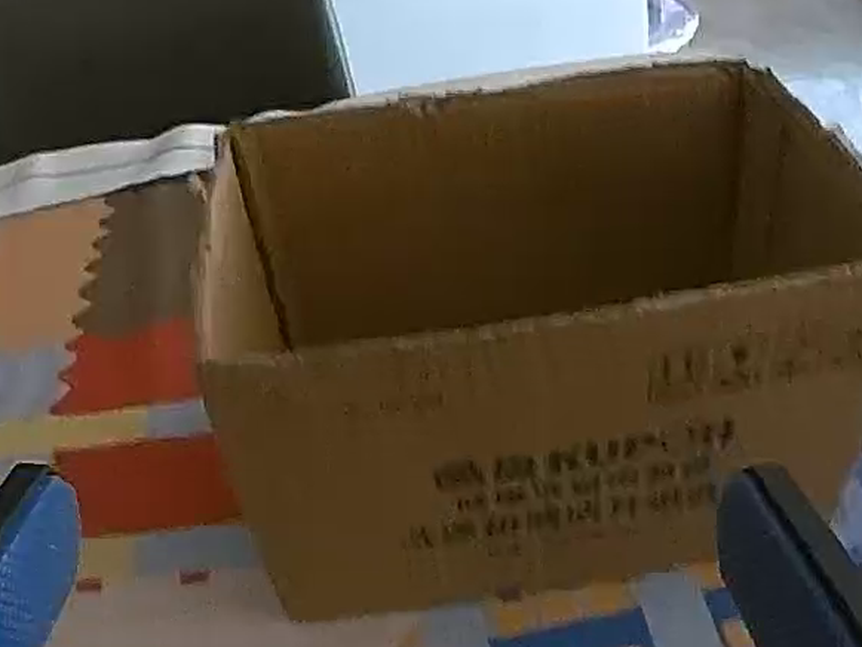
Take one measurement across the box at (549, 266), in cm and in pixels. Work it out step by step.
Actual size ~ 20.0 cm
Edges: (526, 87), (592, 581)
Apparent size = sqrt((592 - 526)**2 + (581 - 87)**2) = 498 px
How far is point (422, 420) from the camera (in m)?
0.272
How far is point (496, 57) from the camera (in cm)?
153.1
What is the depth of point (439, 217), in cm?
40.0
